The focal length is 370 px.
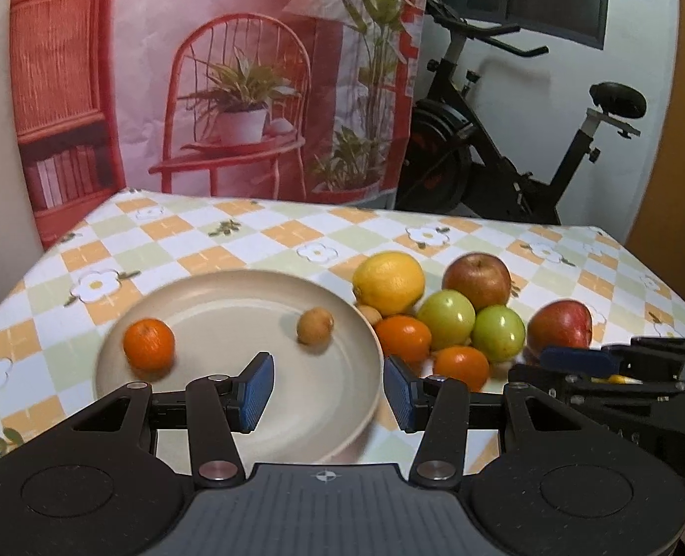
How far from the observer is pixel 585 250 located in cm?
49.9

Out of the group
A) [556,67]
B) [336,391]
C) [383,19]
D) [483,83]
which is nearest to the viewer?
[336,391]

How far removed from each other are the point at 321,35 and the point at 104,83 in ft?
1.920

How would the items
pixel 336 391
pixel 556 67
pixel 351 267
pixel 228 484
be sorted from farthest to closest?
pixel 556 67
pixel 351 267
pixel 336 391
pixel 228 484

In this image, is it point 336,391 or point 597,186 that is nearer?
point 336,391

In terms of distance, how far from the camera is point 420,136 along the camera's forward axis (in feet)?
4.479

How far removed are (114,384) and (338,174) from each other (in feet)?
3.443

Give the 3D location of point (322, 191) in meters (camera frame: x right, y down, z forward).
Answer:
(-0.062, -0.274, 1.144)

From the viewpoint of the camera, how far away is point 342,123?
1.069 m

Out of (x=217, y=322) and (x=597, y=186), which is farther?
(x=597, y=186)

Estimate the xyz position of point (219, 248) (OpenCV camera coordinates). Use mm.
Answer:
(-134, -32, 388)

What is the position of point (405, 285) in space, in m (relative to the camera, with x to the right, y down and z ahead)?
(0.050, 0.006, 0.293)

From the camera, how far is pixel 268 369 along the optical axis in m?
0.132

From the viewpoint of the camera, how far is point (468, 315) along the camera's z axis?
276 mm

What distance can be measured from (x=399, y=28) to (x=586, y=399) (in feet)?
4.147

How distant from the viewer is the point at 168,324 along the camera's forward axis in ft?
0.872

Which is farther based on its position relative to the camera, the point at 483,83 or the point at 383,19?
the point at 483,83

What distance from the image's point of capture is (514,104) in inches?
51.41

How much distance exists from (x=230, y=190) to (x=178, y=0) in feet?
1.630

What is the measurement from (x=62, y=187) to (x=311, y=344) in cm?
64.0

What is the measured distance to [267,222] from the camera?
45.1 cm

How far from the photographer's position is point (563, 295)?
0.379 m

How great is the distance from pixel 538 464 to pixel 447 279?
261 millimetres
